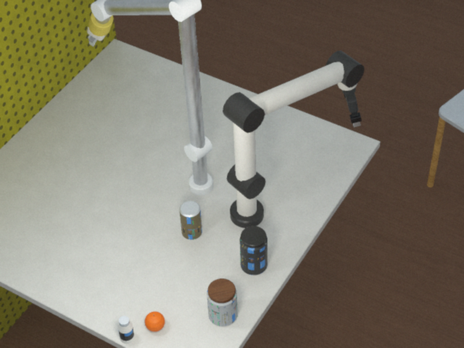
| est. distance the jar at (222,302) to the can at (191,220) | 1.1ft |
| est. distance the bottle at (125,330) to the spot at (366,279) | 4.9ft |
| the spot at (208,178) to the spot at (243,259) dist | 1.3ft |
| the can at (191,220) distance from viewpoint | 9.9ft |
| the jar at (222,302) camera depth | 9.2ft |
| depth order the spot at (208,178) vs the bottle at (125,330) - farther | The spot at (208,178) |
| closest to lens, the spot at (250,199) or the spot at (366,279) | The spot at (250,199) |
| the spot at (243,111) camera distance | 9.1ft |
